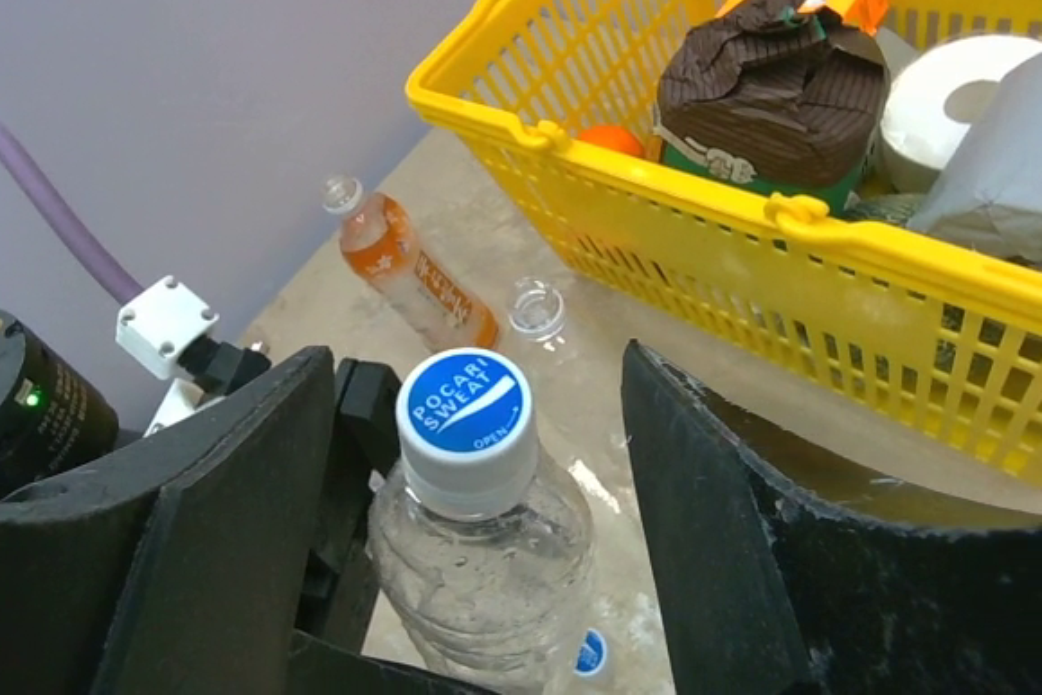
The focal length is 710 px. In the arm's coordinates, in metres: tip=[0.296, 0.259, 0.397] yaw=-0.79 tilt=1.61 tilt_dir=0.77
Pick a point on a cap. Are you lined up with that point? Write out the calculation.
Cap: at (468, 434)
Going straight down, the gripper lands at: (487, 375)
Gap right in the image ≈ -0.004 m
Gap up in the image ≈ -0.013 m
Image right, in the arm's axes = (cos(yaw), sin(yaw)) = (cos(-0.79), sin(-0.79)) = (0.704, -0.710)
Image up, in the arm's axes = (-sin(yaw), cos(yaw)) = (0.710, 0.704)
Move = gap right · image right + gap up · image up = -0.004 · (0.704, -0.710) + (-0.013) · (0.710, 0.704) = (-0.012, -0.006) m
Goal = tip + move = (0.296, 0.259) + (-0.012, -0.006) = (0.284, 0.253) m
Distance to move = √((-0.012)² + (-0.006)²) = 0.013 m
Lined up (within 0.02 m)? 0.013 < 0.02, so yes
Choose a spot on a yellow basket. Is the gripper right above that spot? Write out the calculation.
Yellow basket: at (920, 326)
Going straight down, the gripper lands at: (487, 375)
Gap right in the image ≈ 0.130 m
Gap up in the image ≈ 0.116 m
Image right, in the arm's axes = (cos(yaw), sin(yaw)) = (cos(-0.79), sin(-0.79)) = (0.704, -0.710)
Image up, in the arm's axes = (-sin(yaw), cos(yaw)) = (0.710, 0.704)
Move = gap right · image right + gap up · image up = 0.130 · (0.704, -0.710) + 0.116 · (0.710, 0.704) = (0.174, -0.011) m
Goal = tip + move = (0.296, 0.259) + (0.174, -0.011) = (0.470, 0.248) m
Distance to move = √(0.174² + (-0.011)²) = 0.174 m
Lined up (within 0.02 m)? 0.174 ≥ 0.02, so no
